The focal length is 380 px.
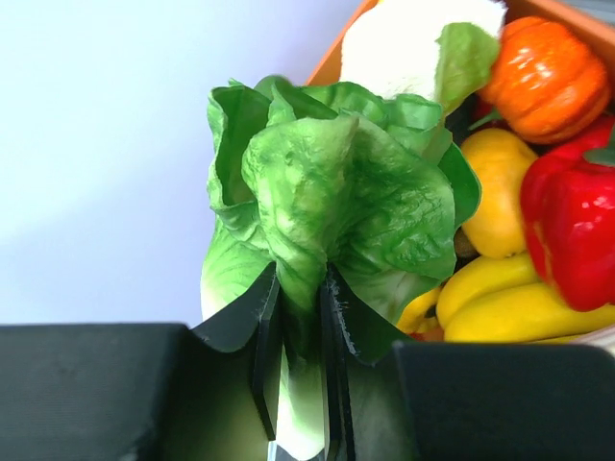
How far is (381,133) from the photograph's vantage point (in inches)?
4.26

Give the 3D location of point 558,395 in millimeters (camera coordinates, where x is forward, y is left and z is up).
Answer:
(31, -21, -14)

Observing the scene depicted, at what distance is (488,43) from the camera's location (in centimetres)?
19.5

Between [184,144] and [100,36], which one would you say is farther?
[184,144]

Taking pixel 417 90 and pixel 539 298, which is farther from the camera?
pixel 539 298

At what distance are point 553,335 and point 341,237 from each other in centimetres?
18.8

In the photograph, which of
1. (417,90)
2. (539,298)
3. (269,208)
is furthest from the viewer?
(539,298)

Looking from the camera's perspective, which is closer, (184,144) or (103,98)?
(103,98)

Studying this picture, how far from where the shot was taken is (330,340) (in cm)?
7.4

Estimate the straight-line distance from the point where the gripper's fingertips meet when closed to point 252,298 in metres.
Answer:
0.048

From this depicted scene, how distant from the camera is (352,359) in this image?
4.2 cm

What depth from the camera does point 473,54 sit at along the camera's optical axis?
190mm

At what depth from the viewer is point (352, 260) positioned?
0.123 m

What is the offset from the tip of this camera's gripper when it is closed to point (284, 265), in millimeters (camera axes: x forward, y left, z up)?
(-45, 4, 8)

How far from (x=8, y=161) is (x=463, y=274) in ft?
1.413

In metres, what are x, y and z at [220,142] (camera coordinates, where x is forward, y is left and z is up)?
(0.131, 0.031, 0.031)

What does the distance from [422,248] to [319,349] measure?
0.045 metres

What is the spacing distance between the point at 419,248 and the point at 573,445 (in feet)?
0.304

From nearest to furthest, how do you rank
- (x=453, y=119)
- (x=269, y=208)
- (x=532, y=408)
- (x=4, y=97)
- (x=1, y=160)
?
(x=532, y=408) → (x=269, y=208) → (x=453, y=119) → (x=4, y=97) → (x=1, y=160)

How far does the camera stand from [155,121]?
40.1 cm

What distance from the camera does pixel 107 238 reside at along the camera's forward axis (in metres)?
0.457

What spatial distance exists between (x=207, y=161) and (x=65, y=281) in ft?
0.772

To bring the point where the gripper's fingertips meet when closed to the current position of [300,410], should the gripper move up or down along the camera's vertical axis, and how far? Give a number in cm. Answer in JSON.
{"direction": "down", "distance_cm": 4.1}

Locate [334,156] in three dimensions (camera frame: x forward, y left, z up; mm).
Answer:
(94, -6, 18)

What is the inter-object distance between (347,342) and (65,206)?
442 mm

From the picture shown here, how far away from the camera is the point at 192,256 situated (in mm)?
531

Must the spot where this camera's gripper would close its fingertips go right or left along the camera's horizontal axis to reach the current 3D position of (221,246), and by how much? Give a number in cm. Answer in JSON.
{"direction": "left", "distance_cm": 3.0}
